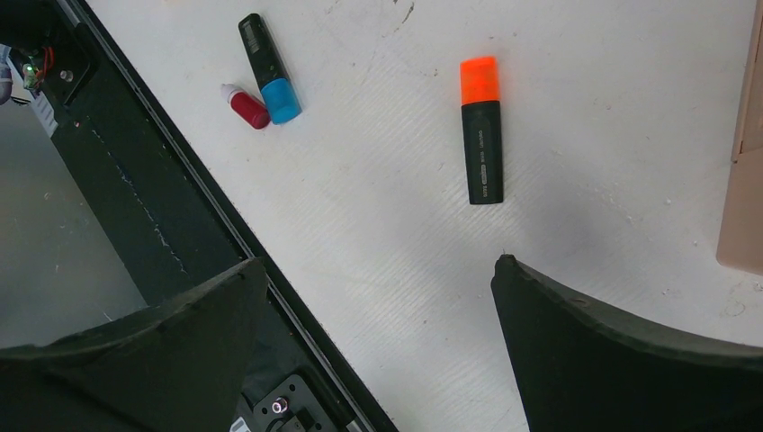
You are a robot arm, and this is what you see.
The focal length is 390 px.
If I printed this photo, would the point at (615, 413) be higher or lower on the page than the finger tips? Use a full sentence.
In the photo, the point at (615, 413) appears lower than the finger tips.
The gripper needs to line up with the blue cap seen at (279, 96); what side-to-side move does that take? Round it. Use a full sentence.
The side offset from the fingertips to the blue cap seen at (279, 96) works out to 9 cm to the left.
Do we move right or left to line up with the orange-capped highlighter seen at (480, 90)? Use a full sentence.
With the gripper as reference, the orange-capped highlighter seen at (480, 90) sits to the right.
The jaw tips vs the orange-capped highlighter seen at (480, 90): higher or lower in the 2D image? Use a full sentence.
In the 2D image, the jaw tips appear lower than the orange-capped highlighter seen at (480, 90).
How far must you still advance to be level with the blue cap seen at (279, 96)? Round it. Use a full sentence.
The forward distance from the fingertips along the gripper's pointing direction to the blue cap seen at (279, 96) is 21 cm.
